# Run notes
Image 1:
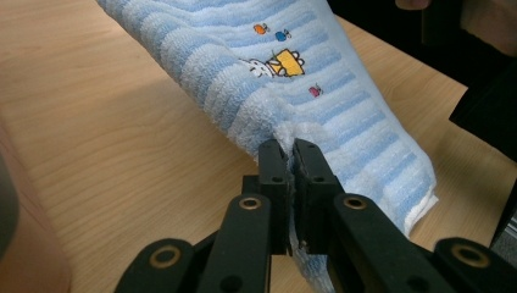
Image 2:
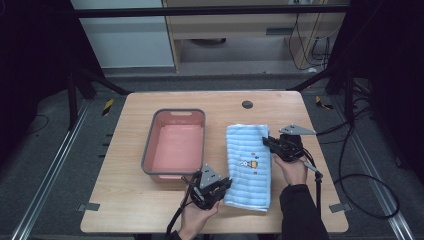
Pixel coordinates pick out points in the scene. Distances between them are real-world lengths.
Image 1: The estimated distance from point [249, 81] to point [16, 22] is 32.5 centimetres.
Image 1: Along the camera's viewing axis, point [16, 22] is 28.9 centimetres out.
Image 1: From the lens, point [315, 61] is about 19.8 centimetres away.
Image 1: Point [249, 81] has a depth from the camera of 12.6 centimetres.
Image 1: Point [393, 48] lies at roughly 37.7 centimetres from the camera.
